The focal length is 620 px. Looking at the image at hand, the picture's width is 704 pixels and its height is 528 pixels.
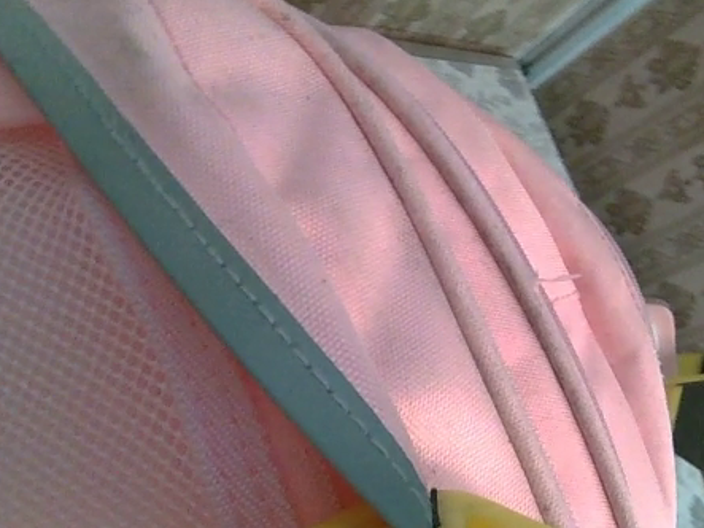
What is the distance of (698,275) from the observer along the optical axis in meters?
0.766

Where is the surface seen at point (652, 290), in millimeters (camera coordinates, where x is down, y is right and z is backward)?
(36, 415, -817)

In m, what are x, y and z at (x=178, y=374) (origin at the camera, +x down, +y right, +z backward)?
(0.017, -0.026, -0.098)

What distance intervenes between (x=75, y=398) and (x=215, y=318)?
35 millimetres

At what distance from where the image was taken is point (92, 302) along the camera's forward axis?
0.319 feet

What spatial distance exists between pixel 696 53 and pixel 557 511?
800 millimetres

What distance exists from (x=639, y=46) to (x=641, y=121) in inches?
3.80

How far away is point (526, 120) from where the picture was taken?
2.647 ft

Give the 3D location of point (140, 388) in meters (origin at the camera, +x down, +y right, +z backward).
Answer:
(0.019, -0.032, -0.098)

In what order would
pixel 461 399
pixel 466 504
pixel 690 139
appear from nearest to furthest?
pixel 466 504 < pixel 461 399 < pixel 690 139

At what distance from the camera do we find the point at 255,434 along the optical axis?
97 millimetres

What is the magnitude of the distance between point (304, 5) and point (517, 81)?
1.113 feet

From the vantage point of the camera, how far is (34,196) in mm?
99

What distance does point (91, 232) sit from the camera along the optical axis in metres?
0.097

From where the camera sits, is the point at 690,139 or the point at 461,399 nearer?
the point at 461,399

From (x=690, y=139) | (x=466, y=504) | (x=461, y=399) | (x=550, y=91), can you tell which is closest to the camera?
(x=466, y=504)

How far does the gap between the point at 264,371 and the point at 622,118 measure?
0.863 metres

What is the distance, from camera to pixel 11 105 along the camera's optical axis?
0.101 metres

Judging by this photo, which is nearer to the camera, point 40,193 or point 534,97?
point 40,193

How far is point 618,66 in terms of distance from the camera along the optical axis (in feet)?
2.679

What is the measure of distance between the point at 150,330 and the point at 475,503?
0.055 meters

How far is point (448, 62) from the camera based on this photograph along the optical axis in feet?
2.454

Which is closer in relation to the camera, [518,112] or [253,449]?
[253,449]
